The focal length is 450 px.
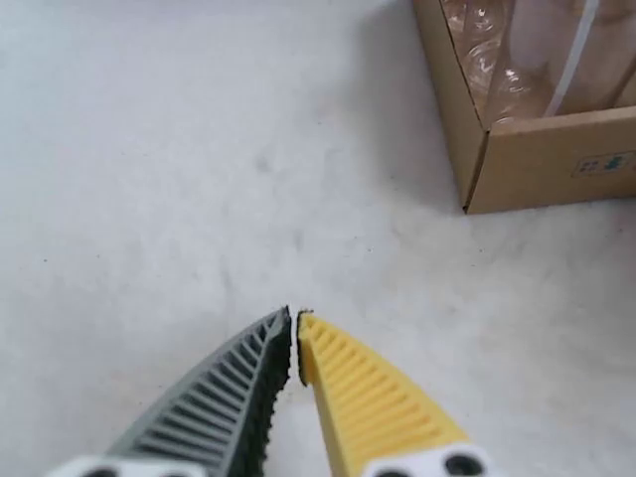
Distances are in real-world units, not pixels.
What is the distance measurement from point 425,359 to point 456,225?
0.197 feet

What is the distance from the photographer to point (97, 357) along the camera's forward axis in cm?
18.7

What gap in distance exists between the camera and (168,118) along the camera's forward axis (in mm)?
248

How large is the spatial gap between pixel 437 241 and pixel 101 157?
7.09 inches

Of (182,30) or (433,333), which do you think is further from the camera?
(182,30)

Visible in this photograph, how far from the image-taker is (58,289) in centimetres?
20.6

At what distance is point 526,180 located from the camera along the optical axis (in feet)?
0.562

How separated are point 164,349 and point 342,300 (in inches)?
3.00

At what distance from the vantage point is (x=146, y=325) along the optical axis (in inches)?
7.53

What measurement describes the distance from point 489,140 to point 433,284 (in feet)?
0.203

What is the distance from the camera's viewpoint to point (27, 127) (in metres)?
0.260

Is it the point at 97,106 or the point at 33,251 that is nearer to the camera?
the point at 33,251

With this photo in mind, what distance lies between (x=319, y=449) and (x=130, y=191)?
15.3 centimetres

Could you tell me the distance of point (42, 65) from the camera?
0.938 ft

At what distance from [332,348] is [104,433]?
0.373 feet

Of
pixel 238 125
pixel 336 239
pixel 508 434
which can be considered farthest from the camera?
pixel 238 125

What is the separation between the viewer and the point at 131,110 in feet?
0.837

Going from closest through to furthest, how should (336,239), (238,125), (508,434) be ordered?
(508,434)
(336,239)
(238,125)

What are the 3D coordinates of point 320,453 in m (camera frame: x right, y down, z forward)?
(0.000, 0.076, 0.159)

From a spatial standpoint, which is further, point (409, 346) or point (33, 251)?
point (33, 251)

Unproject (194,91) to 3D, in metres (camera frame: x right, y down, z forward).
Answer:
(-0.071, -0.084, 0.256)

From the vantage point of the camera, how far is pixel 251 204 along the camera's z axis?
214 mm

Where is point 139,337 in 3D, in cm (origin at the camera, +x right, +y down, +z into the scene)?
(-7.6, 4.2, 18.9)
